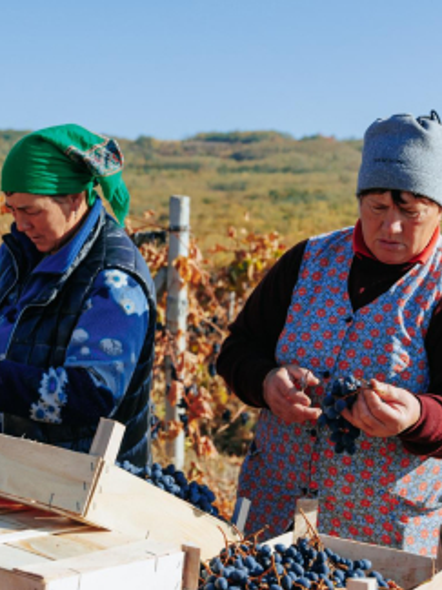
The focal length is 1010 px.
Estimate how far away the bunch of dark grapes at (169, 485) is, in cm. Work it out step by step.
Endpoints: (118, 461), (220, 516)
Real size ≈ 27.6 cm
Size in pixels = √((220 − 118)² + (516 − 461)²) = 116 px
Distance from the camera = focal length × real size ÷ size in pixels = 1010 × 27.6 ÷ 116 = 240.3 cm
